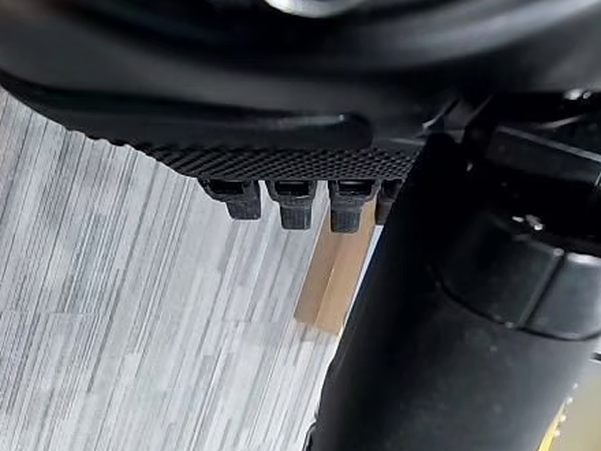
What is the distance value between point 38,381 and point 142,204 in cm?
34.8

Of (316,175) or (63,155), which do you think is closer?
(316,175)

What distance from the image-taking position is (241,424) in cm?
134.5

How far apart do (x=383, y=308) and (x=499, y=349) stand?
0.018 metres

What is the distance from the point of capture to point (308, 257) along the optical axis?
4.678 ft

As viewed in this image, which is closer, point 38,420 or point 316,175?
point 316,175

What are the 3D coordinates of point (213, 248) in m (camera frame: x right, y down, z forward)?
(-0.206, 0.056, 1.006)

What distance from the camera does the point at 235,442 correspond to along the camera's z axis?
1340mm

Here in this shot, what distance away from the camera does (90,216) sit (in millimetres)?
731

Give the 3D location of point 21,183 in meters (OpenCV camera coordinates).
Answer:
(-0.398, -0.058, 0.631)

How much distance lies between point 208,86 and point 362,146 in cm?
2.5

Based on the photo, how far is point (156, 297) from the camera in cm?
89.7

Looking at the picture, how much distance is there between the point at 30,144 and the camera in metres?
0.630

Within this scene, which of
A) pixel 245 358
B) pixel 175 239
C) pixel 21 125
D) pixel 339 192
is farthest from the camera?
pixel 245 358

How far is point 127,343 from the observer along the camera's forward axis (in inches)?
33.98

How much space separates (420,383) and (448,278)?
0.018 meters

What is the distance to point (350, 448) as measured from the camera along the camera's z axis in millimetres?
71

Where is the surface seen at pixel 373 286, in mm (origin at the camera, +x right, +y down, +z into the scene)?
(12, 10, 68)

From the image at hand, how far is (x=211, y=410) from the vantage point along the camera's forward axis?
46.41 inches

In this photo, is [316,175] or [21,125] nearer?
[316,175]

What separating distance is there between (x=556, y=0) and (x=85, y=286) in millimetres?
827

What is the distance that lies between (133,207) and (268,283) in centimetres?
54.8

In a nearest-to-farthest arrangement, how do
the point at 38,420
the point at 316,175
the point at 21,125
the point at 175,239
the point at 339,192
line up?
the point at 316,175, the point at 339,192, the point at 21,125, the point at 38,420, the point at 175,239
